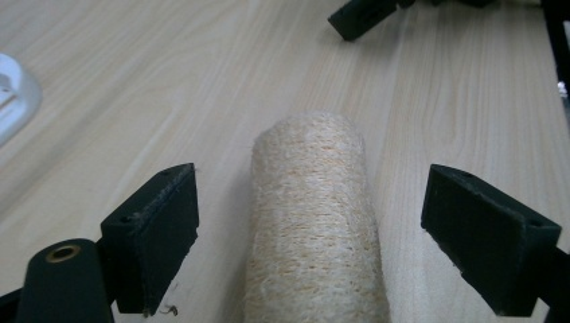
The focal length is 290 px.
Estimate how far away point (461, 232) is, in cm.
8.0
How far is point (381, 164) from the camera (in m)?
0.159
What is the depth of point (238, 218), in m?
0.140
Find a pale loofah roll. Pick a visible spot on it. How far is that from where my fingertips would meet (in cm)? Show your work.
Where the fingertips would meet: at (309, 181), depth ≈ 11.4 cm
Pale loofah roll: at (313, 279), depth ≈ 8.2 cm
Forward = object depth − fingertip depth = 8.2 − 11.4 = -3.2 cm
Right of the fingertips ≈ -0.1 cm
Down from the fingertips ≈ 2.6 cm
Distance = √(forward² + right² + down²) = √((-3.2)² + (-0.1)² + 2.6²) = 4.1 cm
